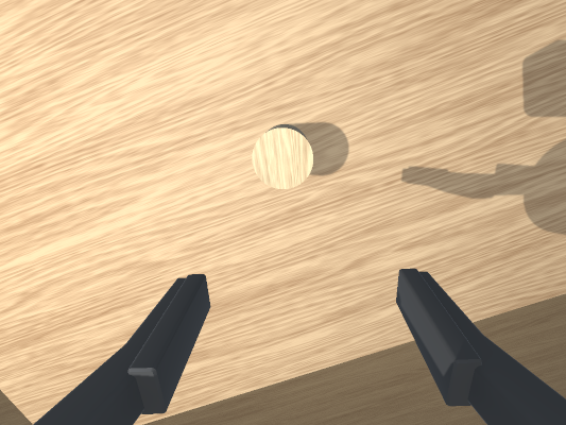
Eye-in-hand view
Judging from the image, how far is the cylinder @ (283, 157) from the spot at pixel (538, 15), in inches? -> It comes to 11.7 inches.
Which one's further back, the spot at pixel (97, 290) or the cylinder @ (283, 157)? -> The farther one is the spot at pixel (97, 290).
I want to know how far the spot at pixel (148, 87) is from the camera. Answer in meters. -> The camera is 0.318 meters from the spot at pixel (148, 87).
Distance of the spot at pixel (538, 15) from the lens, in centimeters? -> About 28.2 centimeters from the camera.
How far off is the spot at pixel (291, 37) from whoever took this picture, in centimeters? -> 29.8 centimeters.
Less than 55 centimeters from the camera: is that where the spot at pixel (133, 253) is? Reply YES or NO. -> YES
